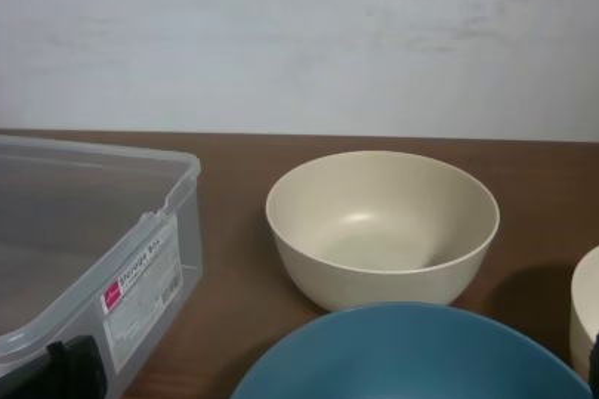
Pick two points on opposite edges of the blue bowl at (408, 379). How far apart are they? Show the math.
Physical span ≈ 15.2 cm
Edges: (244, 378), (579, 378)
Span in pixels = 579 − 244 = 335 px
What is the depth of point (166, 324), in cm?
31.8
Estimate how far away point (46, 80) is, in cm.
62.7
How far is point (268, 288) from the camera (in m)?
0.372
